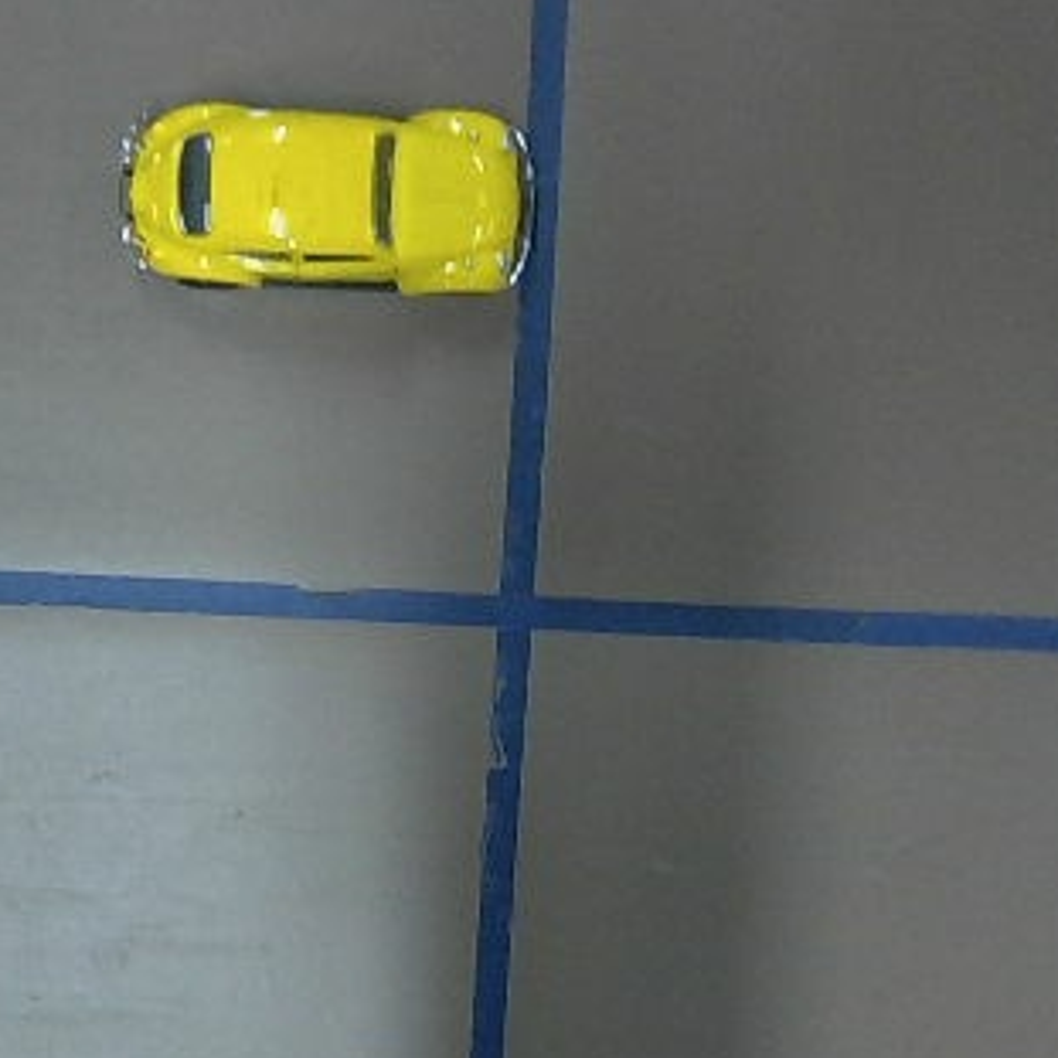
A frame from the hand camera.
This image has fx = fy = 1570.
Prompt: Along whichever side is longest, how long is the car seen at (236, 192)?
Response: ~111 millimeters

